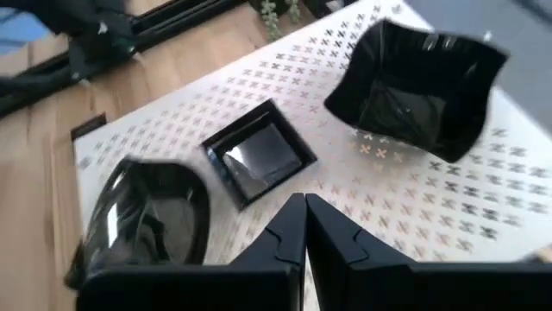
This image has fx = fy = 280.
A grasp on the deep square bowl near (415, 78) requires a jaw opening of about 3 in.
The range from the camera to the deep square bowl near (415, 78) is 8 in.
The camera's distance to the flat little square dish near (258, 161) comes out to 8 in.
